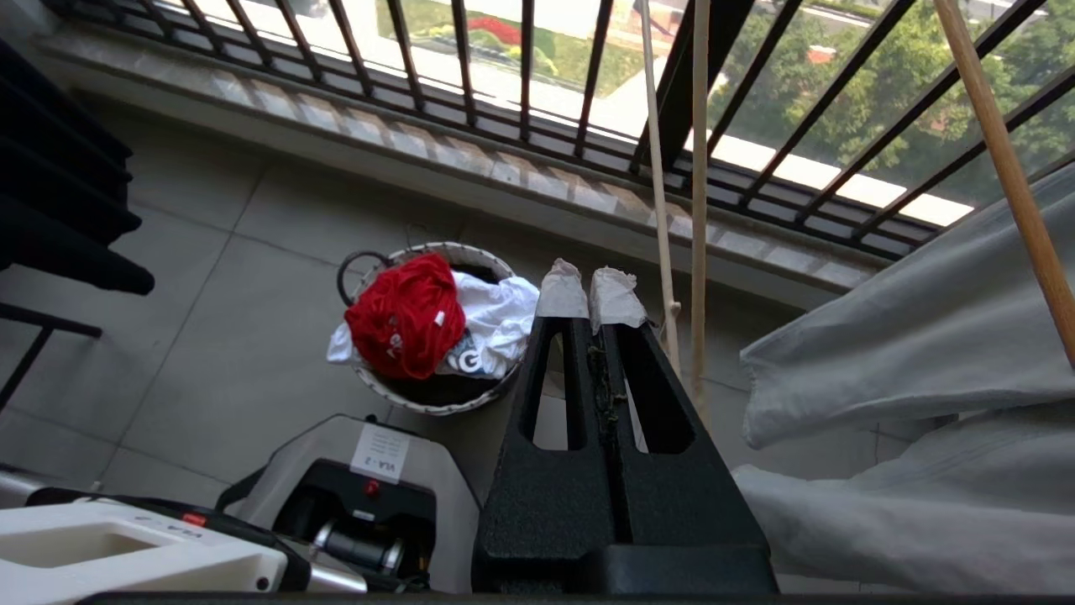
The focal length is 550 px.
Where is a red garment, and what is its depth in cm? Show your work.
Position in the image: (405, 341)
Edge pixels: (369, 362), (452, 275)
Apparent span = sqrt((452 - 369)^2 + (362 - 275)^2) = 120 px
Actual span: about 24.0 cm
Depth = focal length * actual span / apparent span = 550 * 24.0 / 120 = 110.0 cm
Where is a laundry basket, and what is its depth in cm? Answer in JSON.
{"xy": [442, 396], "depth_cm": 114.9}
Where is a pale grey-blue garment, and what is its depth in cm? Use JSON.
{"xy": [935, 343], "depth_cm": 57.7}
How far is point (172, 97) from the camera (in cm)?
149.3
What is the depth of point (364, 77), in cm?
126.4
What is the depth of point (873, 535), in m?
0.52
